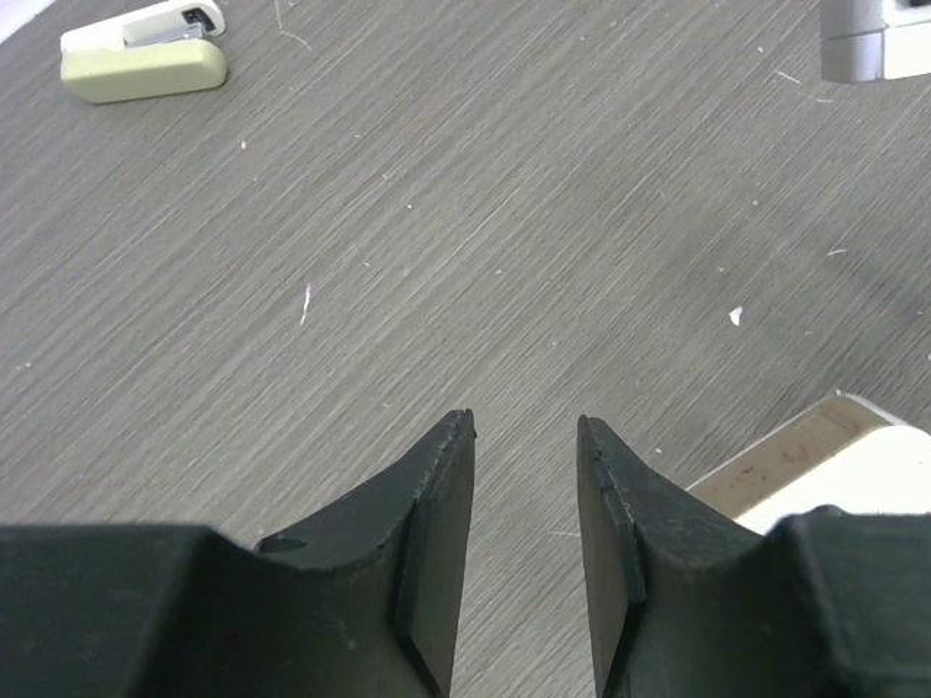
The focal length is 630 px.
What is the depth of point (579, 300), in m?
0.344
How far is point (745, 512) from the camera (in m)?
0.147
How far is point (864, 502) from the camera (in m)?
0.145
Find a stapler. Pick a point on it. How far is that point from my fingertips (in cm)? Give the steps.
Where the fingertips would meet: pixel (523, 428), depth ≈ 14.9 cm
Stapler: pixel (143, 70), depth ≈ 39.8 cm
Ahead = object depth - fingertip depth = 39.8 - 14.9 = 24.9 cm
Right of the fingertips ≈ -24.7 cm
Down from the fingertips ≈ -19.9 cm
Distance = sqrt(ahead^2 + right^2 + down^2) = sqrt(24.9^2 + (-24.7)^2 + (-19.9)^2) = 40.3 cm
